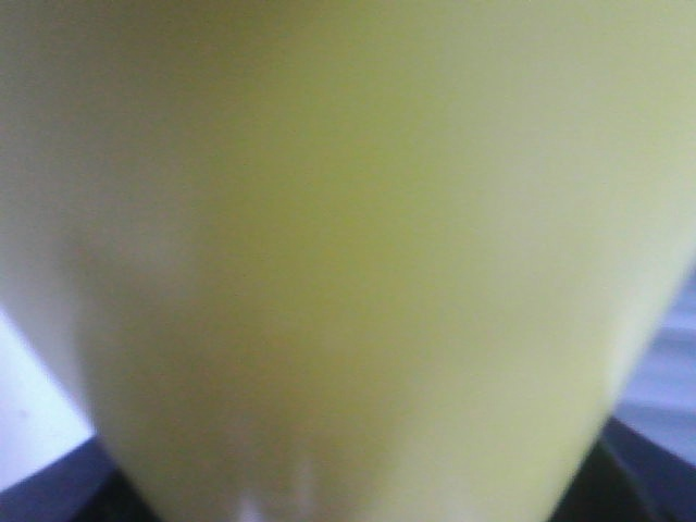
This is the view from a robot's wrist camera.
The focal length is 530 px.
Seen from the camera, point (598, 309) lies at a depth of 3in.
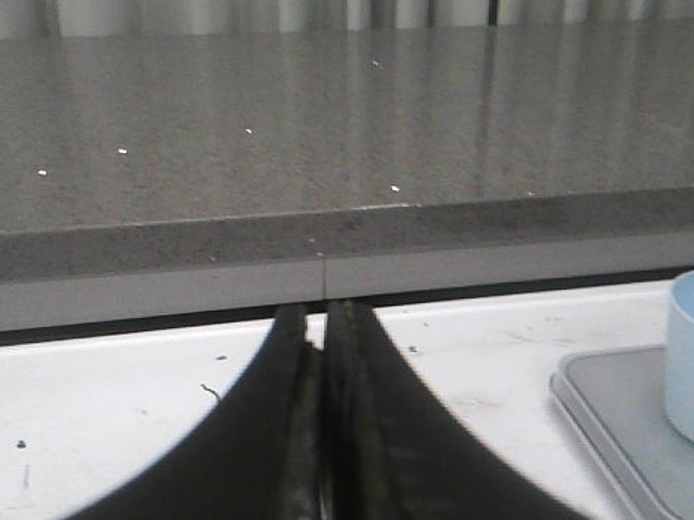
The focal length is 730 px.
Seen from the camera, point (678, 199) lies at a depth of 25in.
